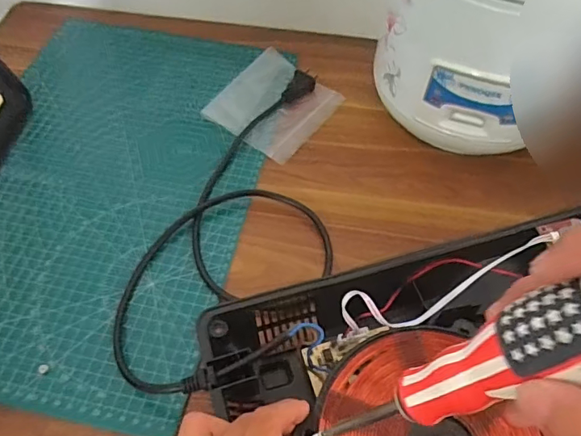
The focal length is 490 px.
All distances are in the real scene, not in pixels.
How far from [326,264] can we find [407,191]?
0.12 metres

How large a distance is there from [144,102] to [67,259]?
20.2 cm

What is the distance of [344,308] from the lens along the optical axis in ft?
1.18

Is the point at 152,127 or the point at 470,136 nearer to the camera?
the point at 470,136

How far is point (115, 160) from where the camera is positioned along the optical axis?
1.608 feet

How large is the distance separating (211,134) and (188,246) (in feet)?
0.45

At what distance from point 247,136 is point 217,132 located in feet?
0.10

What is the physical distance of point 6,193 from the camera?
18.16 inches

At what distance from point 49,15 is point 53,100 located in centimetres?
15.9

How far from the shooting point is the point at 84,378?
36.5 centimetres

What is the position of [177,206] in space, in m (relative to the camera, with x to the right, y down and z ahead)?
(-0.105, -0.011, 0.458)

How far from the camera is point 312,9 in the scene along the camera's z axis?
30.16 inches

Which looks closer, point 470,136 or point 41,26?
point 470,136

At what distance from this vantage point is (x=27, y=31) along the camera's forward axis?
593mm

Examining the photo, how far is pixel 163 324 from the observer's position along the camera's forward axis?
39.3cm

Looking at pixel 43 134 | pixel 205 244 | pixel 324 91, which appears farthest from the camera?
pixel 324 91

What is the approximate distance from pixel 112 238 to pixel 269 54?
29.4cm

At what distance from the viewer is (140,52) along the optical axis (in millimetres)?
585

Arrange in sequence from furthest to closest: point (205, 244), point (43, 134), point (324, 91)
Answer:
point (324, 91) → point (43, 134) → point (205, 244)

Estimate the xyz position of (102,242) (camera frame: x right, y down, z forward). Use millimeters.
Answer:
(-165, 22, 432)

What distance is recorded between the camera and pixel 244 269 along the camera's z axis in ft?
1.39

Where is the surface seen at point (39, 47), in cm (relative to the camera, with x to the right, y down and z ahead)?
(-29.4, -20.1, 57.9)
